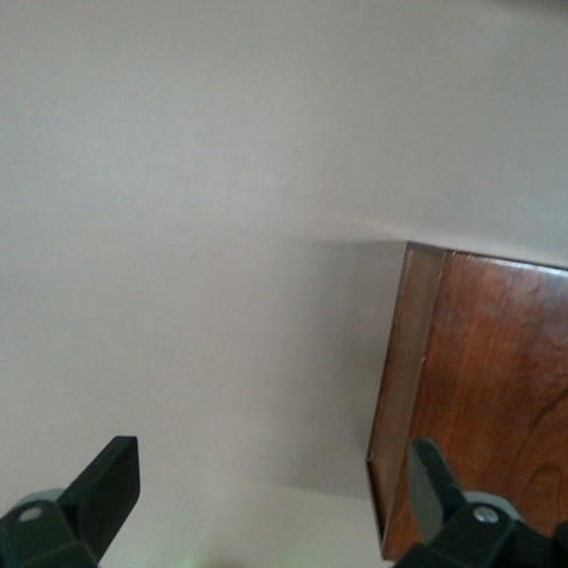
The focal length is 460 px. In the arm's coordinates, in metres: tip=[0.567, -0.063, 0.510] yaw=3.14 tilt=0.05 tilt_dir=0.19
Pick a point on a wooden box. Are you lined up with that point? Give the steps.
Wooden box: pixel (536, 402)
Spot straight below the gripper: (313, 296)
Gap right in the picture ~ 0.233 m
Gap up in the picture ~ -0.089 m
Picture right, in the arm's axes = (cos(yaw), sin(yaw)) = (cos(3.14), sin(3.14)) = (-1.000, 0.002)
Picture up, in the arm's axes = (-sin(yaw), cos(yaw)) = (-0.002, -1.000)
Move = gap right * picture right + gap up * picture up = 0.233 * (-1.000, 0.002) + (-0.089) * (-0.002, -1.000) = (-0.233, 0.089) m
Goal = tip + move = (0.567, -0.063) + (-0.233, 0.089) = (0.334, 0.026) m
Length of the move = sqrt((-0.233)**2 + 0.089**2) = 0.249 m
Lined up (within 0.02 m)? 0.249 >= 0.02, so no
